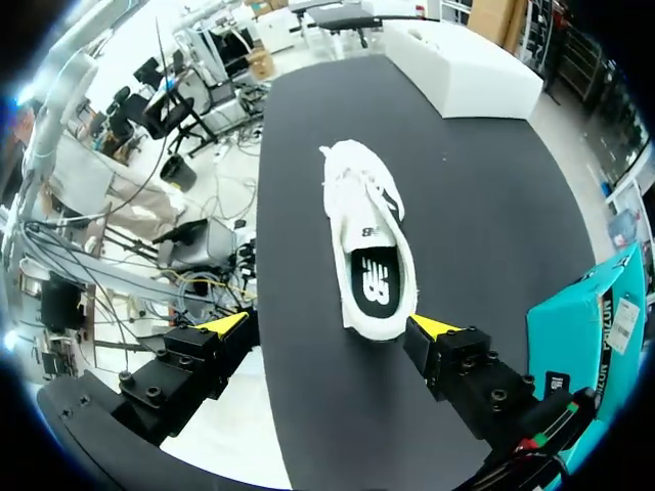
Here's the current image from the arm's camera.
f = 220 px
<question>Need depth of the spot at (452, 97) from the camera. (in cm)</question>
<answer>30.8</answer>
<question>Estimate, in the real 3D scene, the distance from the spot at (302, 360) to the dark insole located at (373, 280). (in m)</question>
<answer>0.152</answer>
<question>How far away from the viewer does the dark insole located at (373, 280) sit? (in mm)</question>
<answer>253</answer>
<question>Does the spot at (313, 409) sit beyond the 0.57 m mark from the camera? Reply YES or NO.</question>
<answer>NO</answer>
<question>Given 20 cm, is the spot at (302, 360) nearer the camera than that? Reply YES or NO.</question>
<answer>NO</answer>
